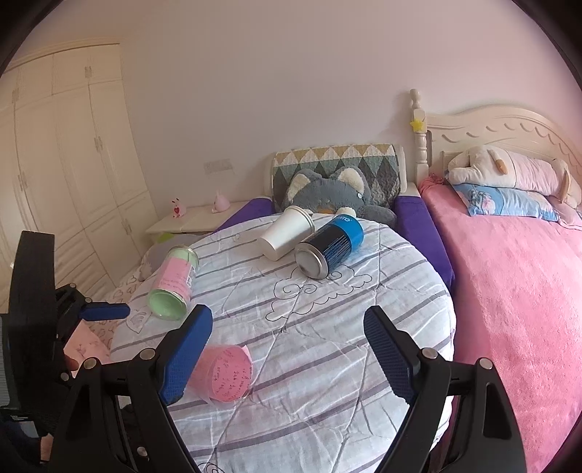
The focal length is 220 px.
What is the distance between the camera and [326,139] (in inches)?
45.68

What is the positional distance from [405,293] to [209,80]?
5.387ft

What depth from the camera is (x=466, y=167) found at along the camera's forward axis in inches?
31.25

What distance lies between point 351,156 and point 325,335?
1012 mm

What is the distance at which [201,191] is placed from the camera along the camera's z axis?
1677 millimetres

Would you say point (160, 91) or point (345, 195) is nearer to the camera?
point (345, 195)

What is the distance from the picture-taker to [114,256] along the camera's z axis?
1.589 m

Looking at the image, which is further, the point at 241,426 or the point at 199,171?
the point at 199,171

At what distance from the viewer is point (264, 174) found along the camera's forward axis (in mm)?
1229

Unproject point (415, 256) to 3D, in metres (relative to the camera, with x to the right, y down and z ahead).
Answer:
(0.220, 0.012, 0.339)

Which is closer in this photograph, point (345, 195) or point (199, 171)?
point (345, 195)

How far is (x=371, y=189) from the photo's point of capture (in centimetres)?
99.9

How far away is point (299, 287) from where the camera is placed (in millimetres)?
336

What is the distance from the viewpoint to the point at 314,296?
0.310m

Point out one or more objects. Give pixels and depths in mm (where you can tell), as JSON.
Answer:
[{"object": "pink bed", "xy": [516, 284]}, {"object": "pink cup", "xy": [225, 375], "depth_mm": 189}]

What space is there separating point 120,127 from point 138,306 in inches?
83.09

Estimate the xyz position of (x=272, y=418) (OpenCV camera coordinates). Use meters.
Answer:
(-0.013, 0.159, 0.167)

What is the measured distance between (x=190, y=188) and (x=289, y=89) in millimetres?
1122
